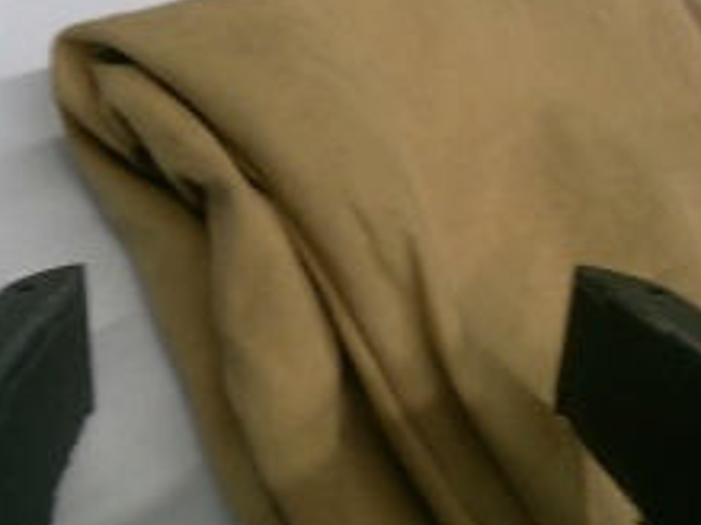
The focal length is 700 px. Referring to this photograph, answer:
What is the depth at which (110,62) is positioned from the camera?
0.306ft

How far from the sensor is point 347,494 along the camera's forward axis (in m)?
0.085

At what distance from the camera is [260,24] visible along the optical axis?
3.98 inches

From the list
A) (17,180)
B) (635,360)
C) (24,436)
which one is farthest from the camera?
(17,180)

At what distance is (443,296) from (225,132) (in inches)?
1.39

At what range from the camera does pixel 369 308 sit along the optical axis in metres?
0.088

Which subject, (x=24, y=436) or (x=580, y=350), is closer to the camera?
(x=24, y=436)

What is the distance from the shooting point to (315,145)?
0.303 feet

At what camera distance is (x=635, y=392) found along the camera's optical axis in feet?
0.280

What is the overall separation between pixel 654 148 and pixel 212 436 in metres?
0.124

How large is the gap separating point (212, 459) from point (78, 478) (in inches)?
0.78

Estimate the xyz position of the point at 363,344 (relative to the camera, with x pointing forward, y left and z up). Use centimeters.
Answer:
(8.7, -0.1, -1.0)

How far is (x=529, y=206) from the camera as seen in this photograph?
13.2 cm

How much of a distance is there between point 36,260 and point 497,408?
0.247 feet

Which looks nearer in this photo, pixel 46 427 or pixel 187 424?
pixel 46 427

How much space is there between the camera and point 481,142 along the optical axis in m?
0.136

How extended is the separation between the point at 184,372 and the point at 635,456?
5.9 centimetres

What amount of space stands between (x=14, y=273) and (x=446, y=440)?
0.236 feet

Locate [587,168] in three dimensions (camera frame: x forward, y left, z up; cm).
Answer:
(14.7, -4.7, 1.9)

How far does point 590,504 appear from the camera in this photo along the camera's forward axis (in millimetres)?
89

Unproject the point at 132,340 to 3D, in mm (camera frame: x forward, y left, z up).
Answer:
(99, 32, -12)

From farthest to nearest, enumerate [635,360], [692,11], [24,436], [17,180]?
1. [692,11]
2. [17,180]
3. [635,360]
4. [24,436]

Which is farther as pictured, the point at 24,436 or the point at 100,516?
the point at 100,516
